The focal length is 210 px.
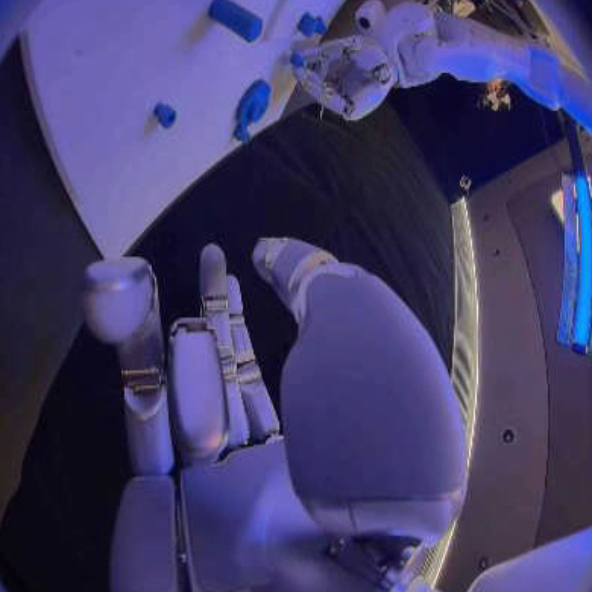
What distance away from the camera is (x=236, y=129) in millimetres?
257

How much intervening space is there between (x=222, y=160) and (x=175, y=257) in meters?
0.15

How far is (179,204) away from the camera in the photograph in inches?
9.43

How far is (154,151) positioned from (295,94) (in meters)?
0.35

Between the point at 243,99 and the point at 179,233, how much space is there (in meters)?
0.17

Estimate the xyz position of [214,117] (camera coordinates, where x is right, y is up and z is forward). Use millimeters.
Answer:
(-92, 171, 196)

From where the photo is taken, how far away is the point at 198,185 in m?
0.26

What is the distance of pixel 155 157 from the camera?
0.15 metres

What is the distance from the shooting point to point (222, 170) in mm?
294

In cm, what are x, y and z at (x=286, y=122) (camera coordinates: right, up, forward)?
(-2.0, 33.8, 43.0)

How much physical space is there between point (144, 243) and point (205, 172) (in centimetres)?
12.4

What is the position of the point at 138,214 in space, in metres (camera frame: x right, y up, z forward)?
(-0.168, 0.075, 0.174)

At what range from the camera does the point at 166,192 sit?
0.663 feet

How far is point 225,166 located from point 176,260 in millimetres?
151

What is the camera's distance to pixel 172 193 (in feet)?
0.71

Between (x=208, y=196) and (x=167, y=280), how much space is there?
12.0 centimetres

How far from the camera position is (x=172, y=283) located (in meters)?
0.23

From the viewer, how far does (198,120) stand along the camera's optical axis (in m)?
0.17
